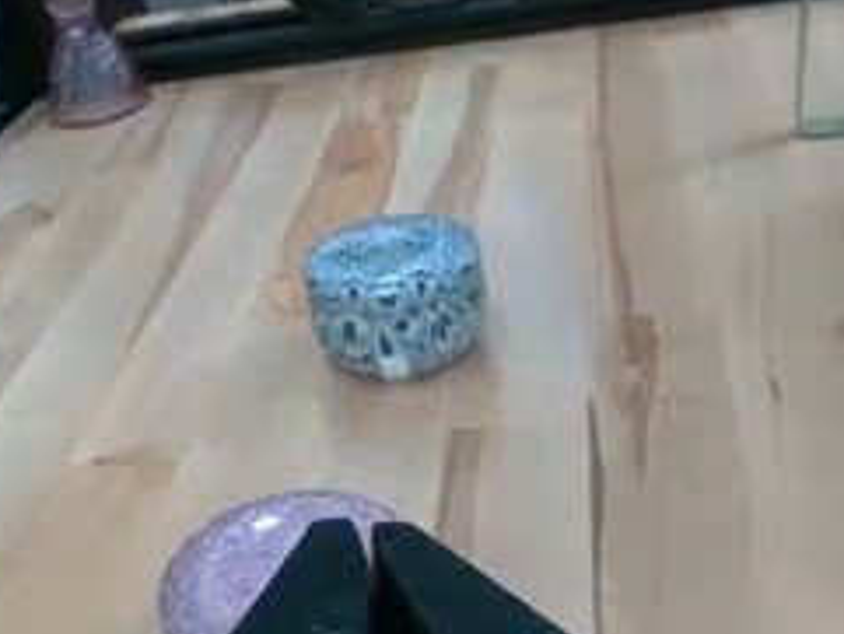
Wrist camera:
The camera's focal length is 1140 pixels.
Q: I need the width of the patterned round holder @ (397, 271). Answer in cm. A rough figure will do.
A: 6 cm
